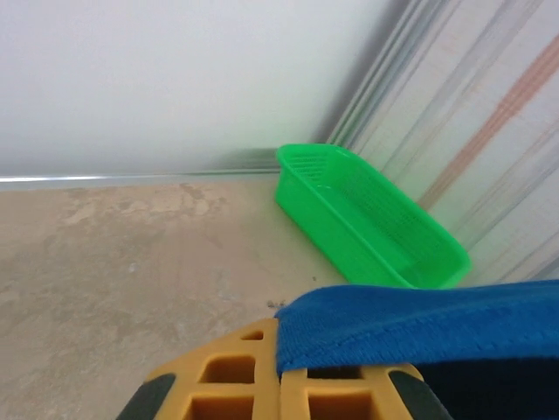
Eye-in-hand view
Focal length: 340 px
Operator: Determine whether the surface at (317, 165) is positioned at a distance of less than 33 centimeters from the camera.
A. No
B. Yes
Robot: A. No
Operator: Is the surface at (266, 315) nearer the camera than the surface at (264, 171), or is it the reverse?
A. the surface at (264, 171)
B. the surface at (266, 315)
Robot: B. the surface at (266, 315)
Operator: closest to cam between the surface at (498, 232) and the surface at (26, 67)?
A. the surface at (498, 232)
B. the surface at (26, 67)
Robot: B. the surface at (26, 67)
